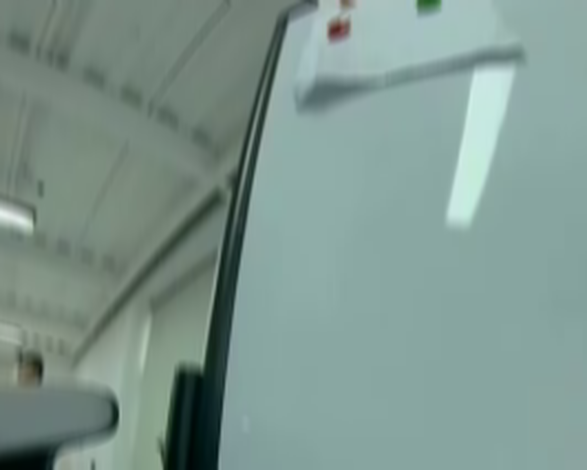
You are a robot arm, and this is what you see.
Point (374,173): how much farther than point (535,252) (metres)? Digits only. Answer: 0.086
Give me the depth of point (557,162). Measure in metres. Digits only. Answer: 0.171
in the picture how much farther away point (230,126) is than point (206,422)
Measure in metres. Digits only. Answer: 1.929
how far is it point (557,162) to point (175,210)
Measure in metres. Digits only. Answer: 2.556
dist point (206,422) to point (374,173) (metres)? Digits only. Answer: 0.199
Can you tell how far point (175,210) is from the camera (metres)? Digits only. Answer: 2.516
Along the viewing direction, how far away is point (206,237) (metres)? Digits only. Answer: 2.428
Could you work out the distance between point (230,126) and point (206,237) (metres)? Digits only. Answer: 0.767
